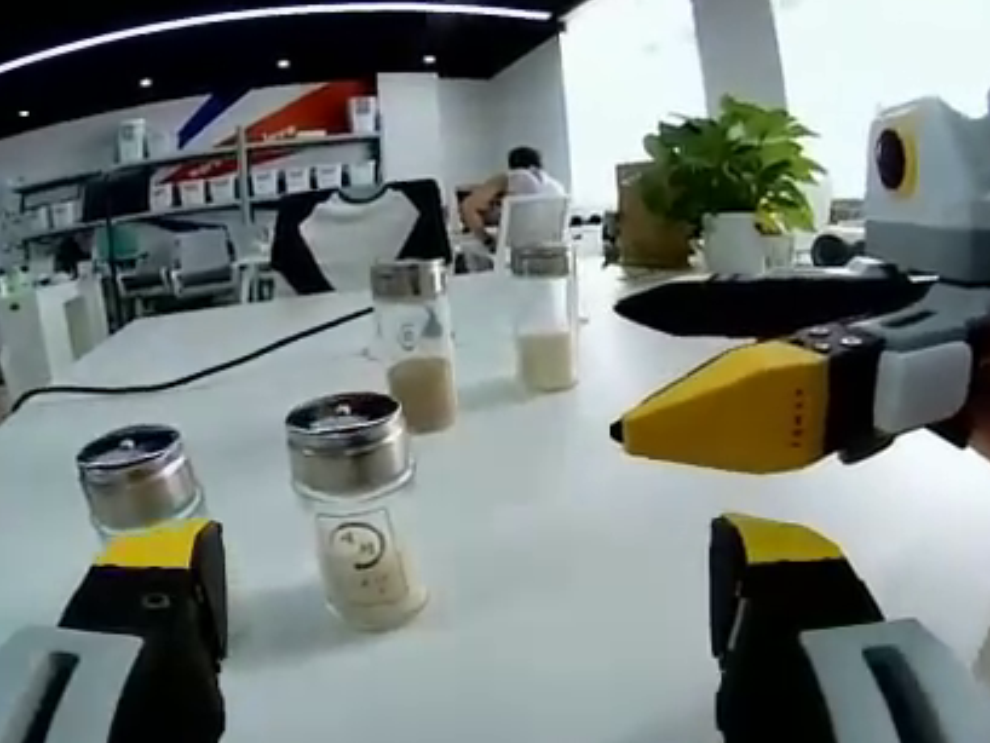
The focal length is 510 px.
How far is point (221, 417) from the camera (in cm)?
40.1
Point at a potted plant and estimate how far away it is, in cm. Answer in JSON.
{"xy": [727, 177], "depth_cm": 85.5}
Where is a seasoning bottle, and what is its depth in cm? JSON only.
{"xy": [410, 291], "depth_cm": 34.7}
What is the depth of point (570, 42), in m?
4.042
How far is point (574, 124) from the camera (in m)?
4.218
